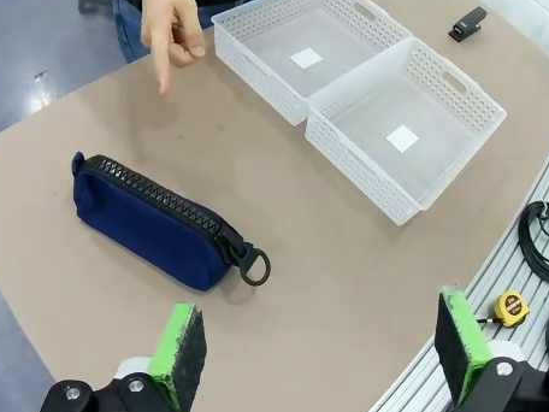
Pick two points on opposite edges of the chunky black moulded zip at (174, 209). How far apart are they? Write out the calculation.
True size ≈ 24.7 cm
Endpoints: (94, 155), (269, 273)
Size in pixels = √((269 − 94)² + (273 − 155)²) = 211 px
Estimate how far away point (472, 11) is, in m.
0.883
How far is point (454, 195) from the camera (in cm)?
64.3
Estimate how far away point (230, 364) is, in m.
0.446
